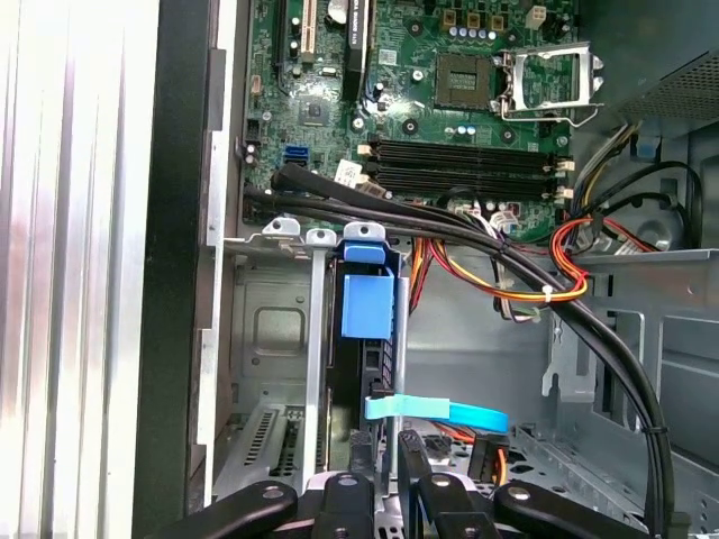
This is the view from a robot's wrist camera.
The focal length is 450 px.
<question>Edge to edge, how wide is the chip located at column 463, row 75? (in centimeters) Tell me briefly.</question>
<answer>4.0 cm wide.</answer>
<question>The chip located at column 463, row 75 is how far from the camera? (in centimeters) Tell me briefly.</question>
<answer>Around 33.4 cm.</answer>
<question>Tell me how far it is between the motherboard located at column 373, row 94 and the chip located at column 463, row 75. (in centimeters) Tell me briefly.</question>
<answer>About 7.1 cm, straight-line.</answer>
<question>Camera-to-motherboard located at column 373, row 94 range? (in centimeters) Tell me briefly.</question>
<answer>Looks like 32.7 cm.</answer>
